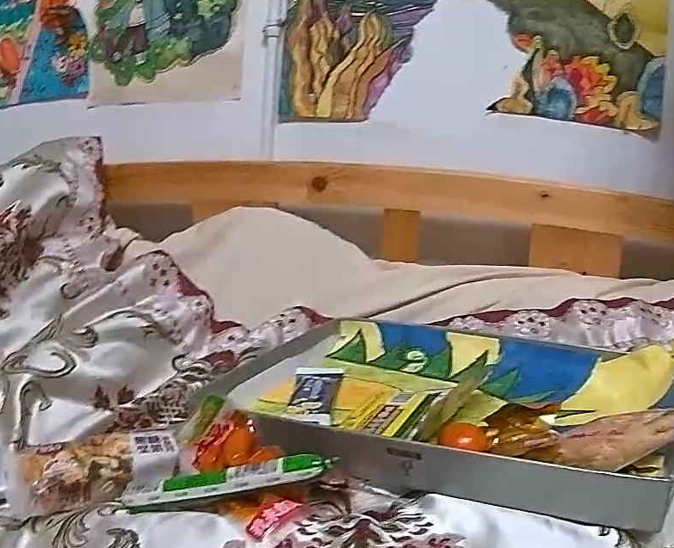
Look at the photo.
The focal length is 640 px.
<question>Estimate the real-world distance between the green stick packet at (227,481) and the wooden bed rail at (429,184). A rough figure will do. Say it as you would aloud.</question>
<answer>five hundred twenty-four millimetres</answer>
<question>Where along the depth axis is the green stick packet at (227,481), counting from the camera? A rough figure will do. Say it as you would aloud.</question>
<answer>three hundred fifty-nine millimetres</answer>
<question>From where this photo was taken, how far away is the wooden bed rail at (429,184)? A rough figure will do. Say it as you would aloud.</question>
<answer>seven hundred ninety-three millimetres</answer>
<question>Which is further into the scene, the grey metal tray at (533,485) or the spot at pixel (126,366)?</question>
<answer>the spot at pixel (126,366)</answer>
